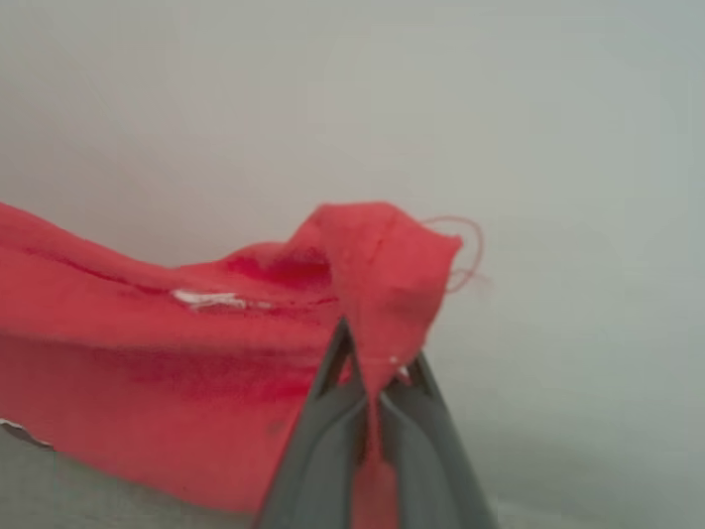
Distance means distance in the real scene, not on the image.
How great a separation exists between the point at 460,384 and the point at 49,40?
0.377m

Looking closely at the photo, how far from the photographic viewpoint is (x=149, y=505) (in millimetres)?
213

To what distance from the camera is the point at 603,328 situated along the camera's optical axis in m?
0.329

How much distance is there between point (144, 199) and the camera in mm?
364

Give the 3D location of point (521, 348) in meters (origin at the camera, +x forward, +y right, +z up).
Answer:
(0.354, 0.126, -0.063)

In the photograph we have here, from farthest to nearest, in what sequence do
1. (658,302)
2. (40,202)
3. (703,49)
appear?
(40,202)
(658,302)
(703,49)

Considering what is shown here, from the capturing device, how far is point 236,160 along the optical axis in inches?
13.02

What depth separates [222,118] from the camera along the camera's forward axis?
12.51 inches

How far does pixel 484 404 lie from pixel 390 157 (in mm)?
219

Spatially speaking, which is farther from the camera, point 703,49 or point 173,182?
point 173,182

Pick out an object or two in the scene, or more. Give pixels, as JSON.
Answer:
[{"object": "loose thread", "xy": [481, 244]}]

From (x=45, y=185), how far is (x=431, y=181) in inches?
11.63

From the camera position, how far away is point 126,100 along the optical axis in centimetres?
32.8

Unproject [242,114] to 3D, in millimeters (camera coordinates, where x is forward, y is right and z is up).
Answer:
(314, -70, 94)

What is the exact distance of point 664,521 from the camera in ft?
1.344

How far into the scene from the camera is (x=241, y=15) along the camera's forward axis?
28.4 centimetres

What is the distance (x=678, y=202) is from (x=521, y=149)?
98 millimetres
